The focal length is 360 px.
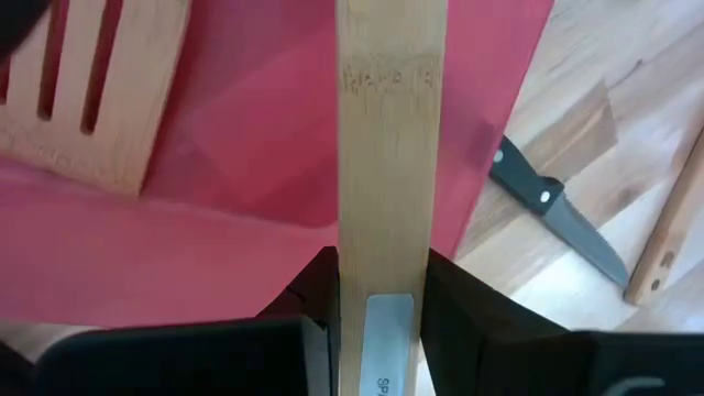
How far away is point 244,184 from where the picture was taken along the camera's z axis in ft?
0.486

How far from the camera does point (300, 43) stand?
13.9cm

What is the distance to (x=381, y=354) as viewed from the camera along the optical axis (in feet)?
0.305

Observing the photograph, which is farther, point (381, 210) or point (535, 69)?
point (535, 69)

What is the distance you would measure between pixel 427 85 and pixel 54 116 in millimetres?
118

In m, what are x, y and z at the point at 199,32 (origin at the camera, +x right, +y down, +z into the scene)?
(-0.056, -0.061, 0.128)

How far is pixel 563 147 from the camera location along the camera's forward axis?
19.0 centimetres

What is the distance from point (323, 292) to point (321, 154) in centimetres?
8.8

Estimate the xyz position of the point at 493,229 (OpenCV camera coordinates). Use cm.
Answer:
(7.5, 1.5, 19.2)

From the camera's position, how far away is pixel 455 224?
0.184m

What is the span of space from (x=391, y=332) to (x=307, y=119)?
0.304ft

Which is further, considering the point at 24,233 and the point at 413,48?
the point at 24,233

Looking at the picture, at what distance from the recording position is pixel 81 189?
0.129 metres

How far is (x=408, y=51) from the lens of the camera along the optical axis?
2.82 inches

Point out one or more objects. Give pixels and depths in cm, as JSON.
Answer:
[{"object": "slotted turner", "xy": [89, 89], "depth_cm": 11.1}, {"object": "wooden spatula", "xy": [392, 154], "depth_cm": 7.8}]

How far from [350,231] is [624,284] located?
240mm

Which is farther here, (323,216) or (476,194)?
(476,194)

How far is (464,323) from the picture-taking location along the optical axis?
0.234ft
